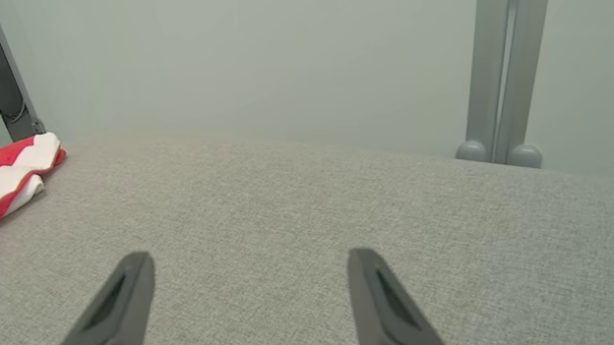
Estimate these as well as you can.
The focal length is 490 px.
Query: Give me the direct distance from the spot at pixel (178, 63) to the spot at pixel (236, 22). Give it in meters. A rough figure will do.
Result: 0.15 m
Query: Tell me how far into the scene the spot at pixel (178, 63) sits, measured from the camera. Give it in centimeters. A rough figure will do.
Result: 87 cm
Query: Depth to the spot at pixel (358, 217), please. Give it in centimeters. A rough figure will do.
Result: 33 cm
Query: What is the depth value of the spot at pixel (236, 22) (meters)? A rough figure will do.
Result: 0.79 m
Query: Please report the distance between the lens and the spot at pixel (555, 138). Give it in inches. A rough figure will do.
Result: 27 in
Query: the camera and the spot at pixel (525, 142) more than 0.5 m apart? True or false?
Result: true
